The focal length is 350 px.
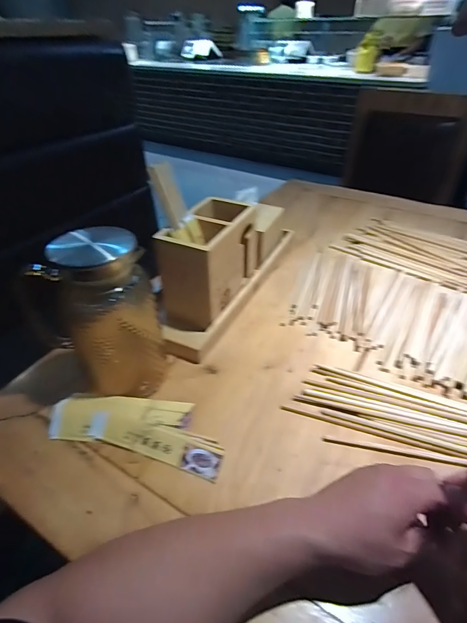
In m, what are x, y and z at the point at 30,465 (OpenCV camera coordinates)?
(-0.226, 0.172, 0.393)

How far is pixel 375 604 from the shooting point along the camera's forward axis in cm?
30.5

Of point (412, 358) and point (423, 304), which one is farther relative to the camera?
point (423, 304)

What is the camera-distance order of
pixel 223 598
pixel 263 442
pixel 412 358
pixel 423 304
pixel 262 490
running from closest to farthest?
pixel 223 598
pixel 262 490
pixel 263 442
pixel 412 358
pixel 423 304

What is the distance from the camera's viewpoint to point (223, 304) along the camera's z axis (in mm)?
566

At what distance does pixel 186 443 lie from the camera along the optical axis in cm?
40.4

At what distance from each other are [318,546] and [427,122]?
4.966 feet

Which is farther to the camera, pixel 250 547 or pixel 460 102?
pixel 460 102

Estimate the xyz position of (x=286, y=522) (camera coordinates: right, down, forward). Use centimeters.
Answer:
(4.3, 17.4, 29.0)

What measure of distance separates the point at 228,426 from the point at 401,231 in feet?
2.172

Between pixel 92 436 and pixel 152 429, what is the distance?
0.073 m

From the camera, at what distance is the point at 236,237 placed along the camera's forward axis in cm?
53.3

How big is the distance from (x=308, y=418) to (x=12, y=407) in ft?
1.248

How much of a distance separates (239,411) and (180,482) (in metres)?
0.111

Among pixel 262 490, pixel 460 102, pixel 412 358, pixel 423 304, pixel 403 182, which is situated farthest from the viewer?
pixel 403 182

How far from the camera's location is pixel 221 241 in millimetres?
496

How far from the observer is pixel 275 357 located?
532 millimetres

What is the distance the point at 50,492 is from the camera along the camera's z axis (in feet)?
1.224

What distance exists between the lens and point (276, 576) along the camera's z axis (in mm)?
280

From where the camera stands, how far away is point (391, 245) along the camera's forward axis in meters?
0.783

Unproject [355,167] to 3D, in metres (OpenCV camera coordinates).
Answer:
(0.527, -0.621, 1.523)

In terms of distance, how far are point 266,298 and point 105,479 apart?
1.259 ft

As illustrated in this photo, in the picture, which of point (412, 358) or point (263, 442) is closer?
point (263, 442)
